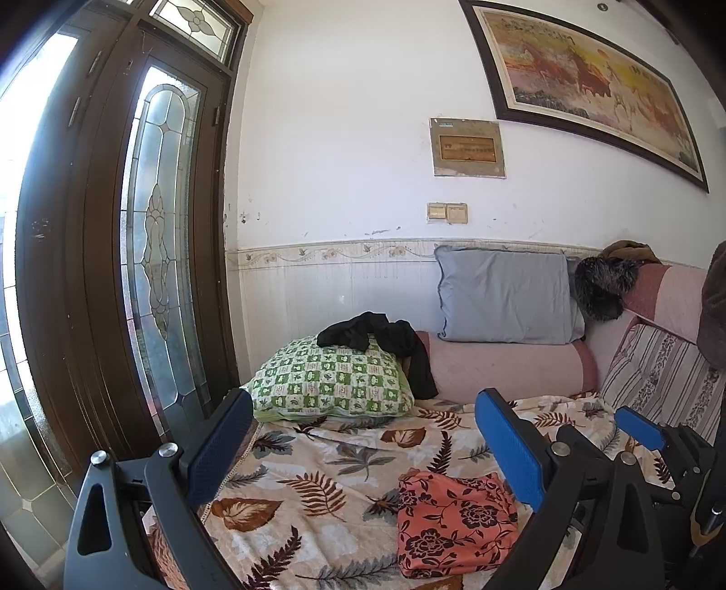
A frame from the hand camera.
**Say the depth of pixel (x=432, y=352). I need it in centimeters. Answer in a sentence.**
In camera coordinates, pixel (x=432, y=352) has a depth of 98.8 cm.

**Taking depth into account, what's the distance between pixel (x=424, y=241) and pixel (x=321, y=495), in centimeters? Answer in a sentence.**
Between pixel (x=424, y=241) and pixel (x=321, y=495), the distance is 99.9 cm.

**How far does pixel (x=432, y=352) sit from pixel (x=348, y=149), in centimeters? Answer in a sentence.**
The Euclidean distance from pixel (x=348, y=149) to pixel (x=432, y=352) measures 94.9 cm.

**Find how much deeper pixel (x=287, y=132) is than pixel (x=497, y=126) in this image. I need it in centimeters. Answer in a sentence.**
Along the optical axis, pixel (x=287, y=132) lies beyond pixel (x=497, y=126) by 18.9 cm.

